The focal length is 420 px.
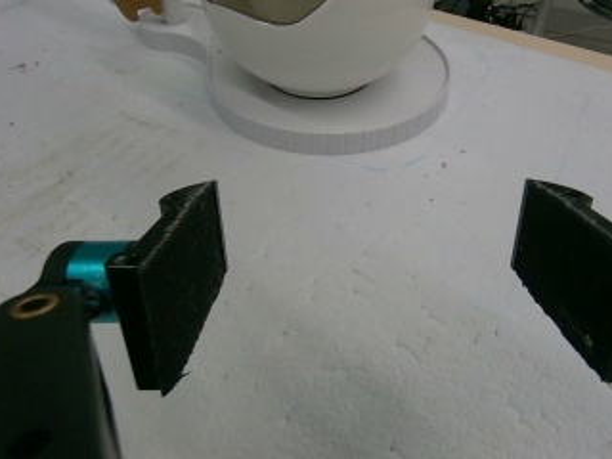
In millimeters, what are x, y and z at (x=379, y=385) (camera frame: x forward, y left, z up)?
(154, -28, -59)

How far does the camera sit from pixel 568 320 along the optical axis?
0.09 m

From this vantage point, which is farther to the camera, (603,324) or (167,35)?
(167,35)

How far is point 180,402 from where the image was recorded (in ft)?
0.51

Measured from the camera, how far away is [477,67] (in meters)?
0.31

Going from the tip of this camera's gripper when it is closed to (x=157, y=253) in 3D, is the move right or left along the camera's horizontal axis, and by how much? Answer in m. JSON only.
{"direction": "left", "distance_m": 0.045}

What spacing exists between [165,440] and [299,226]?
0.11m

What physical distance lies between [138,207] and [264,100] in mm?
100

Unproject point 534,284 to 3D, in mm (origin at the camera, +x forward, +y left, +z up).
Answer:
(102, -59, -14)

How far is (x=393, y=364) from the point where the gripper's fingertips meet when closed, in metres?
0.07

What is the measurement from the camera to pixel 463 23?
35.7 centimetres

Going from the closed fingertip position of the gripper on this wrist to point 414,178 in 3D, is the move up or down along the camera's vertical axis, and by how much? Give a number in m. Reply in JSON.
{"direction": "up", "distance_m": 0.035}

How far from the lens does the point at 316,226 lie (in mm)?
208

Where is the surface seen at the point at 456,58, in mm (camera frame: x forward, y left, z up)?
(315, -117, 133)

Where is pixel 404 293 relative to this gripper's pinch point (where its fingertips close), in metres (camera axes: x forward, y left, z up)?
(0.068, -0.026, -0.022)

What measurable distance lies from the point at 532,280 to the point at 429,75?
8.27 inches

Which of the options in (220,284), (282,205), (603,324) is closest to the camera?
(603,324)

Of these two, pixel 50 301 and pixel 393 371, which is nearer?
pixel 50 301

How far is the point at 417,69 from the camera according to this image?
28.0cm

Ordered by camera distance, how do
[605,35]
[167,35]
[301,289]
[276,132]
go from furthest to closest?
[605,35] → [167,35] → [276,132] → [301,289]

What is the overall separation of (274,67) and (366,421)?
0.595ft

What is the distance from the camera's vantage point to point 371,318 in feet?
0.57

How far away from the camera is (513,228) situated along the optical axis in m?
0.20

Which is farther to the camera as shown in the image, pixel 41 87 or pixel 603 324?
pixel 41 87

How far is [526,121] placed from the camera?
0.852 feet

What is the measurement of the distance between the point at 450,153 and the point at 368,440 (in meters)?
0.17

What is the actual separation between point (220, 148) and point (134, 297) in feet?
0.61
